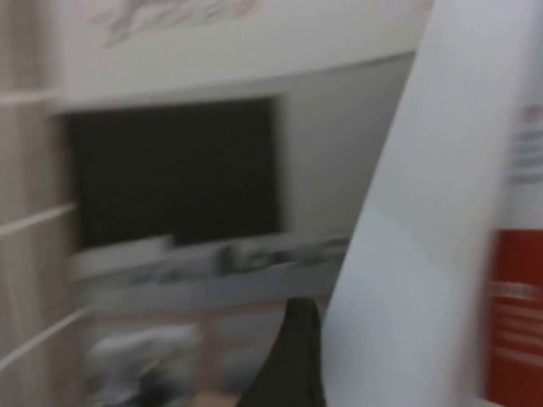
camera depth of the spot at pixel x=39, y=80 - 20 centimeters
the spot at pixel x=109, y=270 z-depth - 23 centimeters
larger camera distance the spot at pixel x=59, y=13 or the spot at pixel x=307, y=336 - the spot at pixel x=59, y=13
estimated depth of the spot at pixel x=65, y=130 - 21 centimeters
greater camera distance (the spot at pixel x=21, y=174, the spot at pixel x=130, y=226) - the spot at pixel x=130, y=226
